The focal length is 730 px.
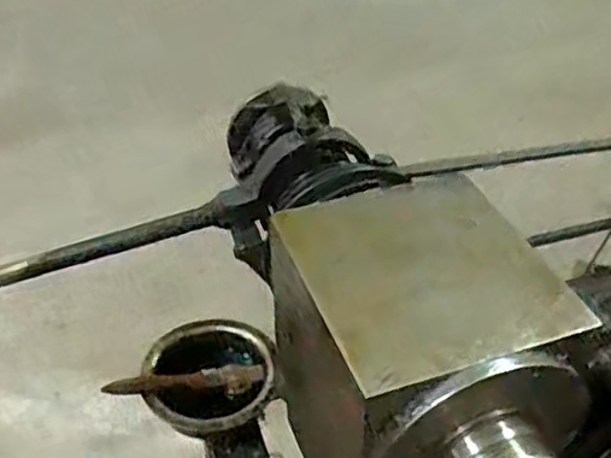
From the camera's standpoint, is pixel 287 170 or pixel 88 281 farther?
pixel 88 281

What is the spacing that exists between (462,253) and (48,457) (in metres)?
1.452

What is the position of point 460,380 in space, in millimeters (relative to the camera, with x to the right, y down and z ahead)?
(86, 84, 397)

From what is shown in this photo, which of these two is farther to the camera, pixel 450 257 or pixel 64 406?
pixel 64 406

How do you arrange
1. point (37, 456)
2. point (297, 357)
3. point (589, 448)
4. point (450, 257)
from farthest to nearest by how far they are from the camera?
point (37, 456), point (589, 448), point (297, 357), point (450, 257)

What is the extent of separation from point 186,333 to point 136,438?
1.023 meters

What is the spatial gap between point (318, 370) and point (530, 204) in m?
0.291

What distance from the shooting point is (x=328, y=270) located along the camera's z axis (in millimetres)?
474

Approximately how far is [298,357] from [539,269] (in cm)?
21.4

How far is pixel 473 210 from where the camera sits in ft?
1.647

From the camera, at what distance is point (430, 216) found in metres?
0.501

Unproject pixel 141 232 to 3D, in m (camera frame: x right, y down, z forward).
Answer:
(-0.141, 0.003, 0.635)

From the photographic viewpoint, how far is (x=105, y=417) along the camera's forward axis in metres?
1.692

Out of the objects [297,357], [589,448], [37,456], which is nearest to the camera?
[297,357]

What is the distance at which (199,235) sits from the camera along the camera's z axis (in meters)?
1.792

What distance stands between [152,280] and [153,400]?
3.863ft

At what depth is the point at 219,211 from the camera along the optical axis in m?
0.640

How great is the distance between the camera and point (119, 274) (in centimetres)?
181.4

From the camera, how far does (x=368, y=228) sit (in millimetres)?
498

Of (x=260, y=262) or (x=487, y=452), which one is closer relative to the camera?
(x=487, y=452)

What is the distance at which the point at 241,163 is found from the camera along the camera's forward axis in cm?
73.1

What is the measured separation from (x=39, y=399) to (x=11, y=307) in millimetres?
230

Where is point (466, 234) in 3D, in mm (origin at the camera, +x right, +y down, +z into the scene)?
(110, 4, 490)
